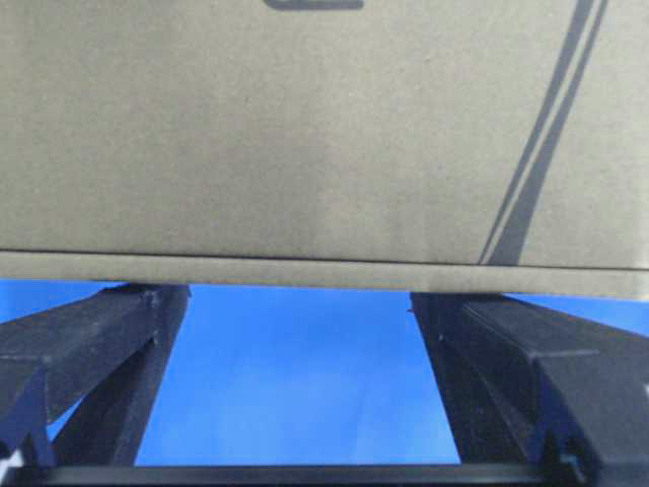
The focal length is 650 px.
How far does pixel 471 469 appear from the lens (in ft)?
0.286

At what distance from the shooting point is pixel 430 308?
0.473ft

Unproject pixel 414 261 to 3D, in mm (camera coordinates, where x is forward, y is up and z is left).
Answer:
(112, -4, -18)

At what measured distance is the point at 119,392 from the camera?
0.437ft

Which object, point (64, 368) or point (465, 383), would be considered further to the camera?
point (465, 383)

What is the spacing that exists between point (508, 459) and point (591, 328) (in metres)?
0.034

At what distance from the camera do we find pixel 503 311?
0.368ft

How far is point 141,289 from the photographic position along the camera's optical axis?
5.22 inches

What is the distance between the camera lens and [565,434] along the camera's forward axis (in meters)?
0.087

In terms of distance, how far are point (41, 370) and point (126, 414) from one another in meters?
0.040

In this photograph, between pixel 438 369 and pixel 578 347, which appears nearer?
pixel 578 347

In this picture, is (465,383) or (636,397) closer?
(636,397)

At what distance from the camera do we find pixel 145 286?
134 mm

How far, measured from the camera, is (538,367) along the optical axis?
91mm

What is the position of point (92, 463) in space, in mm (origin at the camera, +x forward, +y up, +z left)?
(122, -42, 42)

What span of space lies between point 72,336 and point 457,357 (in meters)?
0.078

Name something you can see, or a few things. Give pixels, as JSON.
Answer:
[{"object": "box", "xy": [305, 133]}]
